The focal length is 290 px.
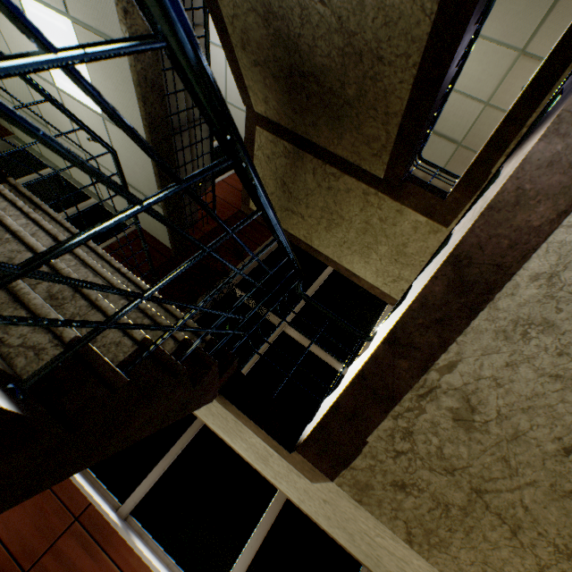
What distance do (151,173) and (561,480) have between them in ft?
15.7

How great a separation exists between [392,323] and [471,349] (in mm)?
319

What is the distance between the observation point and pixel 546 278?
103 centimetres

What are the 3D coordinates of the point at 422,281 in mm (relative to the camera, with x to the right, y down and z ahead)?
(616, -18, 1292)

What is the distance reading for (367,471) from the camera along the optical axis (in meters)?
1.48

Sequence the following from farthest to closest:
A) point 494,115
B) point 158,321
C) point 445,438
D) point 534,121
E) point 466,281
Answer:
point 494,115 → point 534,121 → point 158,321 → point 445,438 → point 466,281

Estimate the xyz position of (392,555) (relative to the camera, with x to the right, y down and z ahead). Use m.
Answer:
(0.70, 1.76, 1.86)

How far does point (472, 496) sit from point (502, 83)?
8543mm

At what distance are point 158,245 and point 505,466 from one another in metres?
5.43

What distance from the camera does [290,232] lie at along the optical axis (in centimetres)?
575

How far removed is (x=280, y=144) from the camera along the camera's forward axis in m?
4.60

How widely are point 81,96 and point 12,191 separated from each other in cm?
239

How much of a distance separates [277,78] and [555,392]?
3922 millimetres

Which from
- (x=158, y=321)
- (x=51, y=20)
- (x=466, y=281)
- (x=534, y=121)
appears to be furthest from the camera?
(x=51, y=20)

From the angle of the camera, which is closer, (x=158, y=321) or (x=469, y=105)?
(x=158, y=321)

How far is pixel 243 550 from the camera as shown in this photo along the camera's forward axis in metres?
3.19

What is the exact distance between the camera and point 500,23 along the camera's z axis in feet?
19.4

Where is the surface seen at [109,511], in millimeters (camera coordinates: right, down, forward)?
(-1889, 2415, 3061)

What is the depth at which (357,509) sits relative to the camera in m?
1.64

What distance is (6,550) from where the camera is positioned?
281 centimetres

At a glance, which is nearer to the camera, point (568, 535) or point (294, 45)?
point (568, 535)

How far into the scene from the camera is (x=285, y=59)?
3.11 m

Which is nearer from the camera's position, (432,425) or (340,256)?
(432,425)
